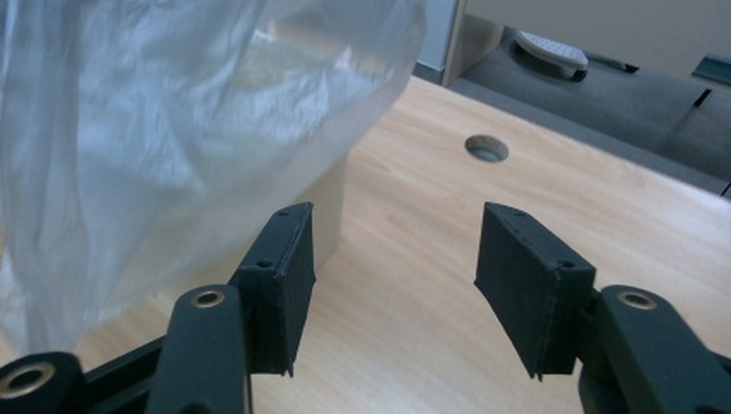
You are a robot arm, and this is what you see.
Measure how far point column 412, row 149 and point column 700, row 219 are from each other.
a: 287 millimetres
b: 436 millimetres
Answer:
a: 287 millimetres
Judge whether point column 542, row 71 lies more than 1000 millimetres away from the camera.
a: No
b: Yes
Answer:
b: Yes
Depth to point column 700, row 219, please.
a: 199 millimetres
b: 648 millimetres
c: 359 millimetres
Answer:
c: 359 millimetres
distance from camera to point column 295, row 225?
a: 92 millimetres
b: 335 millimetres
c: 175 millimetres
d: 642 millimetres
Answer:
a: 92 millimetres
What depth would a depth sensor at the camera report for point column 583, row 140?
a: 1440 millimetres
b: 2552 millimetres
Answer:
a: 1440 millimetres
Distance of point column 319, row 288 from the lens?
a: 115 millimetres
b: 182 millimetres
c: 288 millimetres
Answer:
c: 288 millimetres
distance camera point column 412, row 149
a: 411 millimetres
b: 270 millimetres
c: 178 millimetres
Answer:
a: 411 millimetres
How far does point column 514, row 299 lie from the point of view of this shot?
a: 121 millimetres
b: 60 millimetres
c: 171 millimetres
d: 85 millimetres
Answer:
d: 85 millimetres
